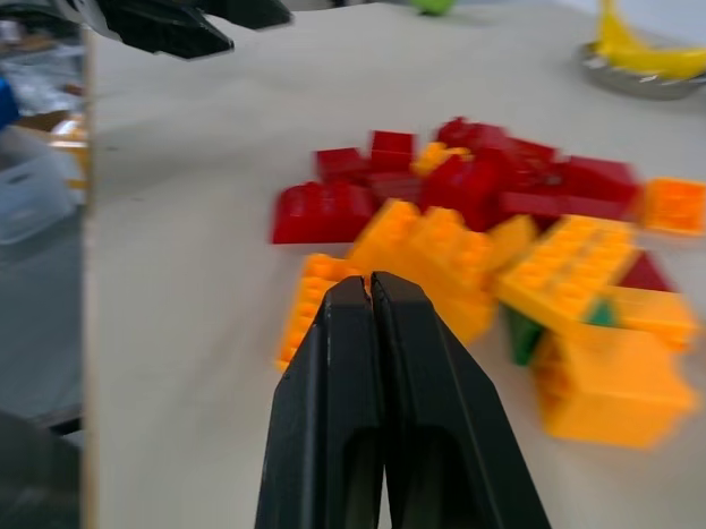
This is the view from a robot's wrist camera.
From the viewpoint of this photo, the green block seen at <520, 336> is 188 millimetres away.
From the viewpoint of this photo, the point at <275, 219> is 238 millimetres away.
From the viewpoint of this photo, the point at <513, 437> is 61 millimetres away.
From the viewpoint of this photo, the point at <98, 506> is 138 millimetres away.
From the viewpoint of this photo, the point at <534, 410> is 176 millimetres away.
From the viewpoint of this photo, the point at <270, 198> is 275 millimetres away.
